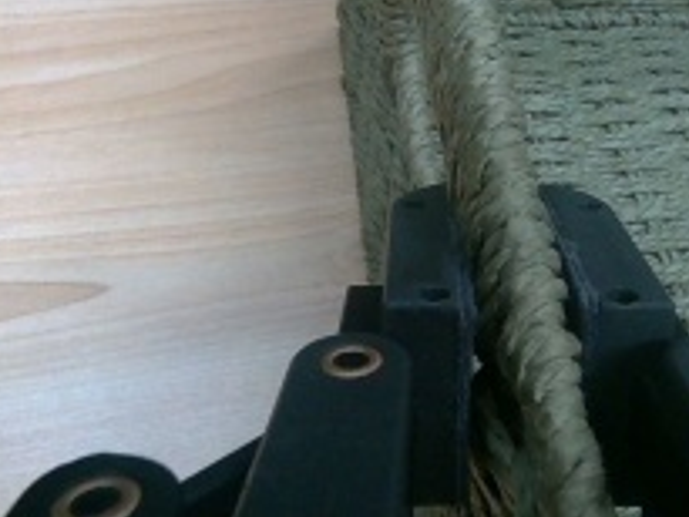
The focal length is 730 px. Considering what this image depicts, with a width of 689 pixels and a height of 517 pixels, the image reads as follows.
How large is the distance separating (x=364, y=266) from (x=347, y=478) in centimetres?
14.4

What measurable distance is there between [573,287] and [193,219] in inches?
5.73

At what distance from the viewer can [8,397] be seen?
0.599 ft

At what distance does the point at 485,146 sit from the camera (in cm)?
8.9

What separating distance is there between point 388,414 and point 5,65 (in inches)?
8.44

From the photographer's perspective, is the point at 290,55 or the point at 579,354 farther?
the point at 290,55

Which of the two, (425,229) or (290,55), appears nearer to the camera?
(425,229)

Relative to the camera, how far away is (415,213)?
0.096 m

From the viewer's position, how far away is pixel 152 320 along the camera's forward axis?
19.3 cm

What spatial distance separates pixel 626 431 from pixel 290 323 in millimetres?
126

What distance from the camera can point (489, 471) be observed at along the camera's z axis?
8.1 centimetres

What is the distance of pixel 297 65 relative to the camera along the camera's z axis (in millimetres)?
239

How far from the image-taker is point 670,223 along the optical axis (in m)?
0.200

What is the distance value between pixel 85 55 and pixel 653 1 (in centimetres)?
18.9

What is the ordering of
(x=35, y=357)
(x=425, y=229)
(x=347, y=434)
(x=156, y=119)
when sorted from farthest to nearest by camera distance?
(x=156, y=119), (x=35, y=357), (x=425, y=229), (x=347, y=434)

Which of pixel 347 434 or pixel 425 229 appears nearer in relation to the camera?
pixel 347 434

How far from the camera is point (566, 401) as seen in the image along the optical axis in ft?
0.233

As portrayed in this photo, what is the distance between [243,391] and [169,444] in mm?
21

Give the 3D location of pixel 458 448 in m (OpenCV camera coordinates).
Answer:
(0.012, 0.020, 0.078)

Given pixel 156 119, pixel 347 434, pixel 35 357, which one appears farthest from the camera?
pixel 156 119

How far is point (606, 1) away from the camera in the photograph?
236 millimetres

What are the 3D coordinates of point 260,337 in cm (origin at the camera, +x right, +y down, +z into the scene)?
(-2.1, 2.0, 19.1)

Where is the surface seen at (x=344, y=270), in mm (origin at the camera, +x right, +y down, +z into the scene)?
(1, 3, 201)
